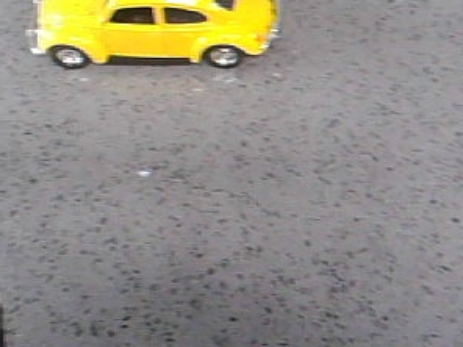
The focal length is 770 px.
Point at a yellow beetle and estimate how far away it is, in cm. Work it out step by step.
Location: (163, 0)
Endpoints: (36, 7), (279, 7)
Apparent size = 279 − 36 = 243 px
True size ≈ 10.6 cm
Depth = focal length × true size ÷ apparent size = 770 × 10.6 ÷ 243 = 33.6 cm
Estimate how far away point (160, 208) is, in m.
0.31
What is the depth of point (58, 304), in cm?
28.8
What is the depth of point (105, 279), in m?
0.29
